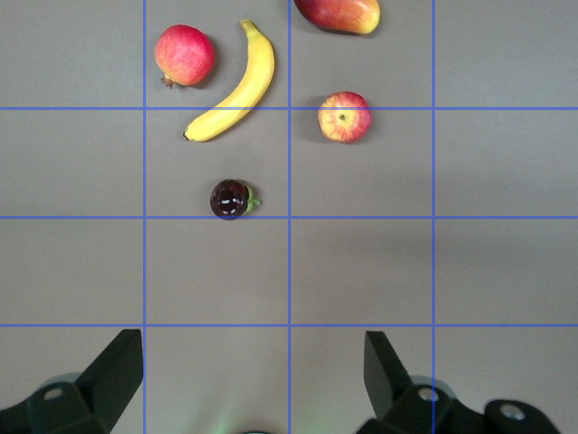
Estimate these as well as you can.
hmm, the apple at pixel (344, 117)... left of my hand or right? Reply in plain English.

With the gripper as reference, the apple at pixel (344, 117) sits to the right.

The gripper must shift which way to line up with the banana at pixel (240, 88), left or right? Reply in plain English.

To center on the banana at pixel (240, 88), the arm must translate left.

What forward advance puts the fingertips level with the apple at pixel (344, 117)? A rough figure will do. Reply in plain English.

Depth-wise, along the approach, the apple at pixel (344, 117) lies in front of the fingers by 35 cm.

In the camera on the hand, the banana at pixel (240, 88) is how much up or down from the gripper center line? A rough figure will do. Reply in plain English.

To bring the jaws onto the banana at pixel (240, 88) vertically in the wrist view, the gripper should travel 20 cm up.

